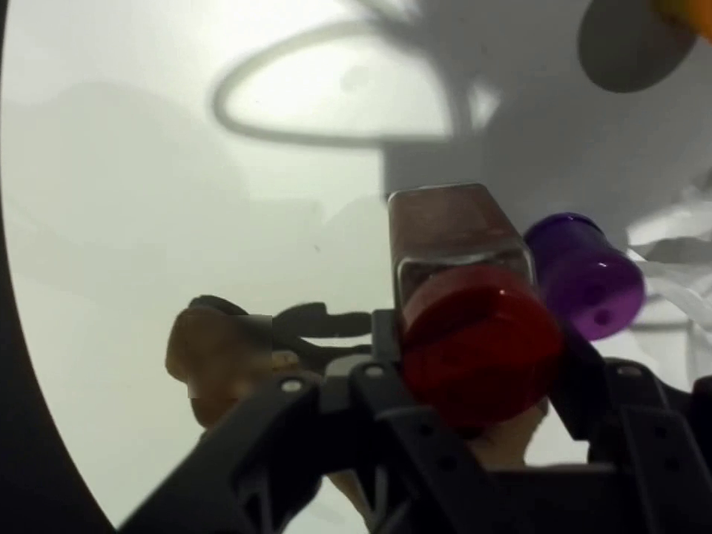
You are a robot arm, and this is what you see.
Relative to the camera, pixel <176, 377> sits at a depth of 11.8 in.
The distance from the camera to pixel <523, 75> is 9.9 in.
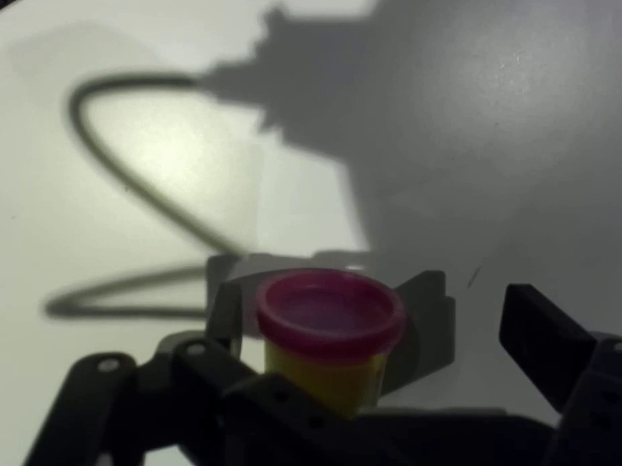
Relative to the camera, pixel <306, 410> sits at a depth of 3.5 in.
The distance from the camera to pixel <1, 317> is 7.3 in.
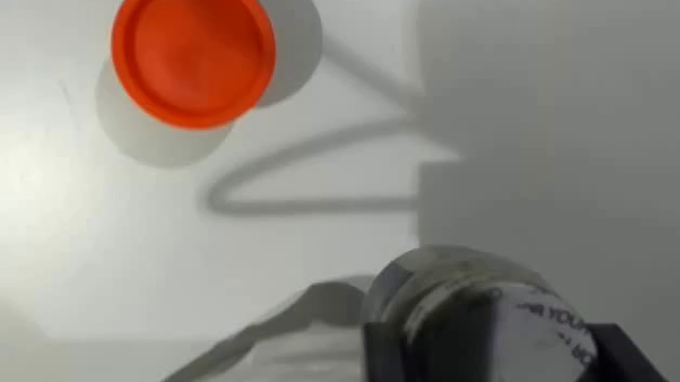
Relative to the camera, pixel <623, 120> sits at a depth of 12.8 in.
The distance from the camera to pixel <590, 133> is 12.8 in.
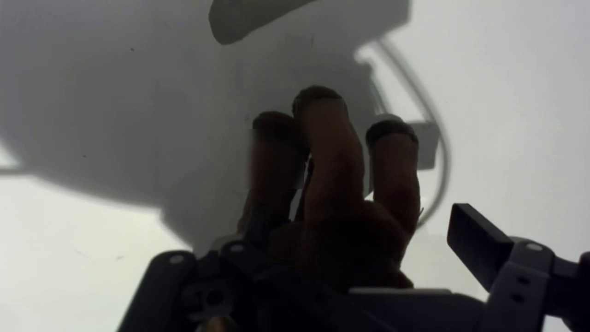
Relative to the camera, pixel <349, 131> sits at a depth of 6.8 in.
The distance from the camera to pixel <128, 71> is 7.4 in.
